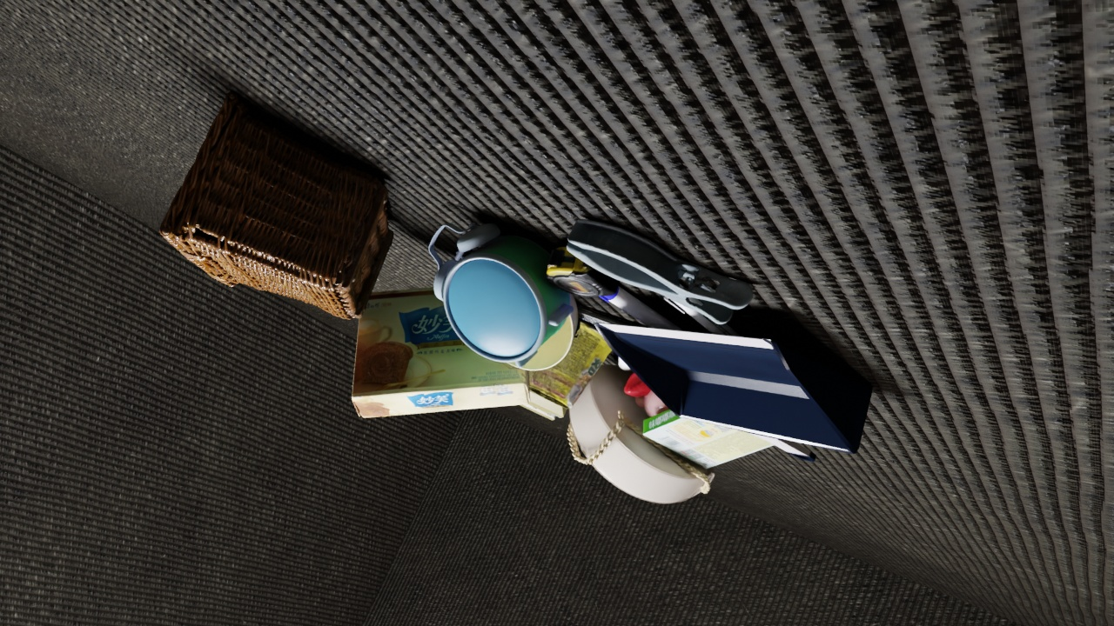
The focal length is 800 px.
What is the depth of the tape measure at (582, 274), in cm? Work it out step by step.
Opposite edges: (551, 253), (612, 297)
Physical size ≈ 7.3 cm
Size in the image = √((612 − 551)² + (297 − 253)²) = 75 px
Depth = focal length × physical size ÷ size in the image = 800 × 7.3 ÷ 75 = 77.9 cm
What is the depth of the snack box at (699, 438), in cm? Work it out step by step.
Opposite edges: (644, 419), (758, 451)
Physical size ≈ 15.3 cm
Size in the image = √((758 − 644)² + (451 − 419)²) = 118 px
Depth = focal length × physical size ÷ size in the image = 800 × 15.3 ÷ 118 = 103.7 cm
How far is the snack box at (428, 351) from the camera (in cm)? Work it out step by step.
Opposite edges: (353, 374), (525, 375)
Physical size ≈ 21.1 cm
Size in the image = √((525 − 353)² + (375 − 374)²) = 172 px
Depth = focal length × physical size ÷ size in the image = 800 × 21.1 ÷ 172 = 98.1 cm
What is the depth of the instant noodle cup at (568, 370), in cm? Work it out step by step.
Opposite edges: (538, 394), (601, 335)
Physical size ≈ 11.8 cm
Size in the image = √((601 − 538)² + (394 − 335)²) = 86 px
Depth = focal length × physical size ÷ size in the image = 800 × 11.8 ÷ 86 = 109.8 cm
